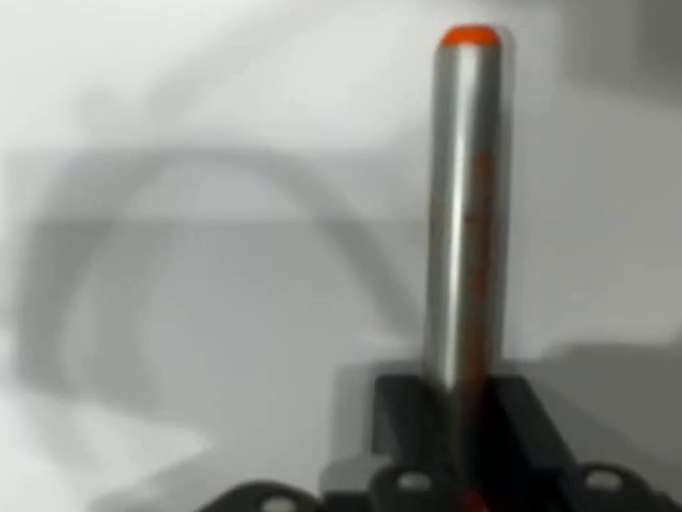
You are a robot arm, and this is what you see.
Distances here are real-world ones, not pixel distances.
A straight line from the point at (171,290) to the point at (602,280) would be 75mm long.
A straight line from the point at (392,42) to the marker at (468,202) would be 28mm long.
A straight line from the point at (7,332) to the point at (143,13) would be 58mm long.
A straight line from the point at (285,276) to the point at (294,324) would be 9mm long.
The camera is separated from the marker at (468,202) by 159mm.
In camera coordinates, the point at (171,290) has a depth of 164mm.
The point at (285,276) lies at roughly 165mm from the camera.
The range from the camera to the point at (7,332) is 162mm.
